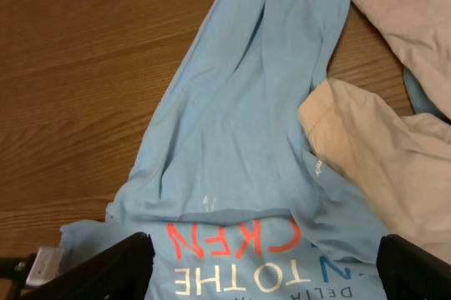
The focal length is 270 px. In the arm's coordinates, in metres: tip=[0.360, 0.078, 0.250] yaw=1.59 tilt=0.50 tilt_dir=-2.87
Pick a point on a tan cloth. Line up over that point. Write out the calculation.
Tan cloth: pixel (444, 34)
Going straight down, the gripper lands at: (293, 188)
Offset right in the image ~ 0.168 m
Offset up in the image ~ 0.172 m
Image right, in the arm's axes = (cos(yaw), sin(yaw)) = (cos(1.59), sin(1.59)) = (-0.019, 1.000)
Image up, in the arm's axes = (-sin(yaw), cos(yaw)) = (-1.000, -0.019)
Move = offset right * image right + offset up * image up = 0.168 * (-0.019, 1.000) + 0.172 * (-1.000, -0.019) = (-0.175, 0.165) m
New position = tip + move = (0.360, 0.078) + (-0.175, 0.165) = (0.185, 0.243) m
Length of the move = sqrt((-0.175)**2 + 0.165**2) = 0.241 m
Lined up before the move (within 0.02 m)? 0.241 >= 0.02, so no
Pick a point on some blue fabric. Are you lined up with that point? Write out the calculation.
Blue fabric: pixel (227, 173)
Going straight down, the gripper lands at: (293, 188)
Offset right in the image ~ -0.089 m
Offset up in the image ~ 0.017 m
Image right, in the arm's axes = (cos(yaw), sin(yaw)) = (cos(1.59), sin(1.59)) = (-0.019, 1.000)
Image up, in the arm's axes = (-sin(yaw), cos(yaw)) = (-1.000, -0.019)
Move = offset right * image right + offset up * image up = -0.089 * (-0.019, 1.000) + 0.017 * (-1.000, -0.019) = (-0.015, -0.089) m
New position = tip + move = (0.360, 0.078) + (-0.015, -0.089) = (0.345, -0.011) m
Length of the move = sqrt((-0.015)**2 + (-0.089)**2) = 0.090 m
Lined up (within 0.02 m)? 0.090 >= 0.02, so no
